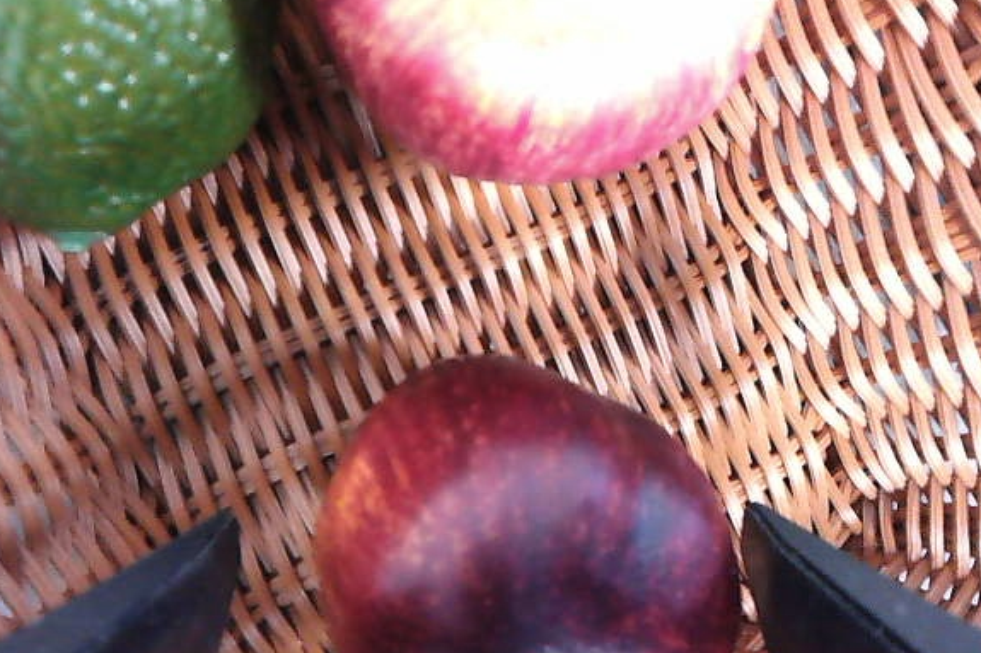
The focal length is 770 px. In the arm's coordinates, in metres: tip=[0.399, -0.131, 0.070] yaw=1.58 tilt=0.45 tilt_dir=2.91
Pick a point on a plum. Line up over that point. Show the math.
Plum: pixel (524, 563)
Going straight down, the gripper lands at: (500, 529)
Error right in the picture ≈ 0.000 m
Error up in the picture ≈ -0.001 m
Picture right, in the arm's axes = (cos(yaw), sin(yaw)) = (cos(1.58), sin(1.58)) = (-0.009, 1.000)
Picture up, in the arm's axes = (-sin(yaw), cos(yaw)) = (-1.000, -0.009)
Move = error right × picture right + error up × picture up = 0.000 × (-0.009, 1.000) + (-0.001) × (-1.000, -0.009) = (0.001, 0.000) m
Target = tip + move = (0.399, -0.131) + (0.001, 0.000) = (0.400, -0.131) m
Length of the move = √(0.001² + 0.000²) = 0.001 m
Lined up before moving (within 0.02 m)? 0.001 < 0.02, so yes
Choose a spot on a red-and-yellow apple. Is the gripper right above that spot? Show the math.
Red-and-yellow apple: pixel (548, 45)
Going straight down, the gripper lands at: (500, 529)
Error right in the picture ≈ 0.003 m
Error up in the picture ≈ 0.064 m
Picture right, in the arm's axes = (cos(yaw), sin(yaw)) = (cos(1.58), sin(1.58)) = (-0.009, 1.000)
Picture up, in the arm's axes = (-sin(yaw), cos(yaw)) = (-1.000, -0.009)
Move = error right × picture right + error up × picture up = 0.003 × (-0.009, 1.000) + 0.064 × (-1.000, -0.009) = (-0.064, 0.002) m
Target = tip + move = (0.399, -0.131) + (-0.064, 0.002) = (0.335, -0.129) m
Length of the move = √((-0.064)² + 0.002²) = 0.064 m
Lined up (within 0.02 m)? 0.064 ≥ 0.02, so no
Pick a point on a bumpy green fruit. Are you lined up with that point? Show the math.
Bumpy green fruit: pixel (89, 80)
Going straight down, the gripper lands at: (500, 529)
Error right in the picture ≈ -0.057 m
Error up in the picture ≈ 0.064 m
Picture right, in the arm's axes = (cos(yaw), sin(yaw)) = (cos(1.58), sin(1.58)) = (-0.009, 1.000)
Picture up, in the arm's axes = (-sin(yaw), cos(yaw)) = (-1.000, -0.009)
Move = error right × picture right + error up × picture up = -0.057 × (-0.009, 1.000) + 0.064 × (-1.000, -0.009) = (-0.063, -0.058) m
Target = tip + move = (0.399, -0.131) + (-0.063, -0.058) = (0.336, -0.189) m
Length of the move = √((-0.063)² + (-0.058)²) = 0.086 m
Lined up (within 0.02 m)? 0.086 ≥ 0.02, so no
